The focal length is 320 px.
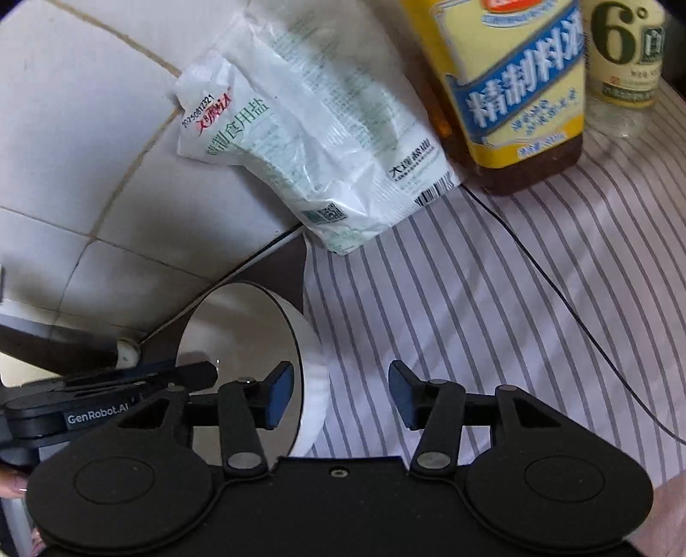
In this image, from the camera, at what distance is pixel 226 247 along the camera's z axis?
23.9cm

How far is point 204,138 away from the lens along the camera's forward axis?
0.422 ft

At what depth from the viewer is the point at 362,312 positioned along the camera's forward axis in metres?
0.183

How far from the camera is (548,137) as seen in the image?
0.108 m

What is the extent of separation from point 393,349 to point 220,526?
0.454 ft

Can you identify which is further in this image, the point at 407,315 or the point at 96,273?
the point at 96,273

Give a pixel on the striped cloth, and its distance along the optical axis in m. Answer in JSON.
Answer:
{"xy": [472, 309], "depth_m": 0.152}

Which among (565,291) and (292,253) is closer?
(565,291)

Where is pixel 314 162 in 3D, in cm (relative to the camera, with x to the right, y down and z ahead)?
(-1.2, -6.3, 14.3)

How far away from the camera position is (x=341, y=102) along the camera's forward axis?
13.1cm

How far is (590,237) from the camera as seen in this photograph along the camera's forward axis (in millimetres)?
123

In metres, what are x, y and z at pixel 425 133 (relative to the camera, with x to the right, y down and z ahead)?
(0.043, -0.079, 0.141)

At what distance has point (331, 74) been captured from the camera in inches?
4.80

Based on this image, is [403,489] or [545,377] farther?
[545,377]

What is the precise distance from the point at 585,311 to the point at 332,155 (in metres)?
0.144

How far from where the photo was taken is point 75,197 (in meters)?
0.151

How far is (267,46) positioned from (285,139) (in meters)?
0.047

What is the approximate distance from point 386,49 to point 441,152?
60mm
